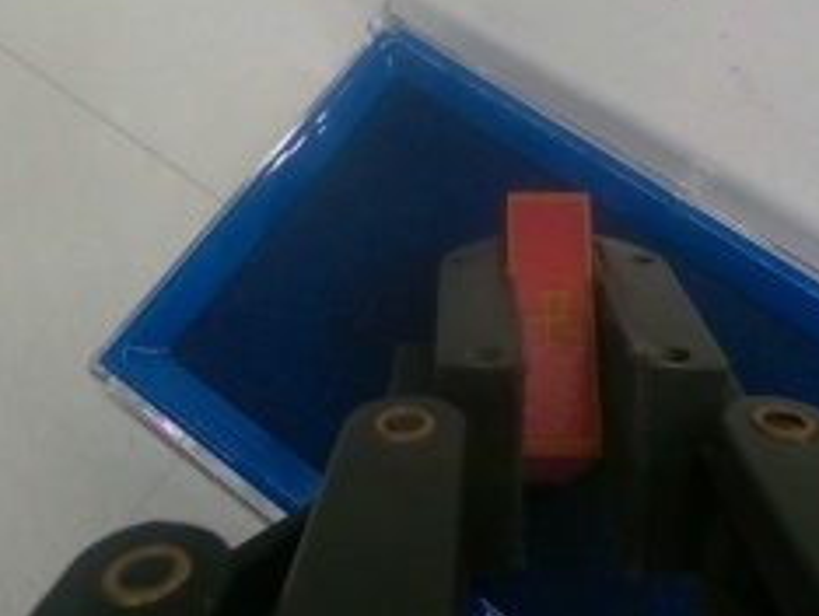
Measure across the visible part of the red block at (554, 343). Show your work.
Physical size ~ 3.7 cm
Endpoints: (547, 192), (561, 482)
Apparent size = sqrt((561 - 547)**2 + (482 - 192)**2) = 290 px
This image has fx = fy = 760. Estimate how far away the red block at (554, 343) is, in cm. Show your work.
Depth = focal length * physical size / apparent size = 760 * 3.7 / 290 = 9.7 cm
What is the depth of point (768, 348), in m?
0.13
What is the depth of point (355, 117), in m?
0.14
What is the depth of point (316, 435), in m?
0.12
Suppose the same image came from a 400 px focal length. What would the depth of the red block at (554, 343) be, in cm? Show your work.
Depth = focal length * physical size / apparent size = 400 * 3.7 / 290 = 5.1 cm
